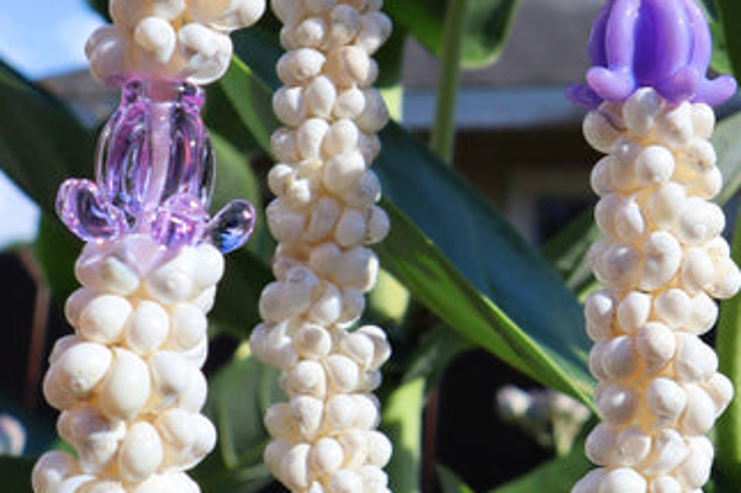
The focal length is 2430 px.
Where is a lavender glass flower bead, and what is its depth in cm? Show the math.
Pixel: (154, 175)
Edges: (122, 85), (182, 246)
Span in pixels = √((182 - 122)² + (246 - 85)²) = 172 px
Actual span ≈ 2.3 cm
Depth = focal length × actual span / span in pixels = 2430 × 2.3 / 172 = 32.5 cm
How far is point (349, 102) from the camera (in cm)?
36.8
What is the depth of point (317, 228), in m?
0.364
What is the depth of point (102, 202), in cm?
32.5
